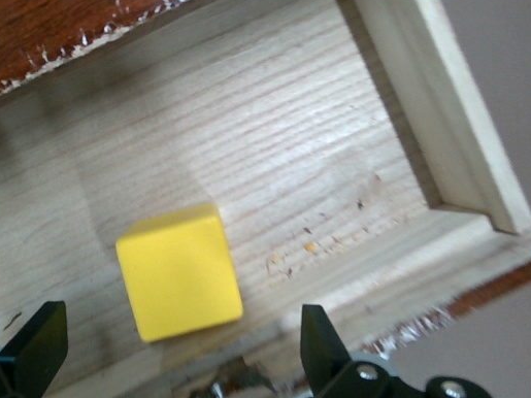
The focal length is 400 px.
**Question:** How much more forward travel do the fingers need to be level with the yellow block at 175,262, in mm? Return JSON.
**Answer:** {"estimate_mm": 17}

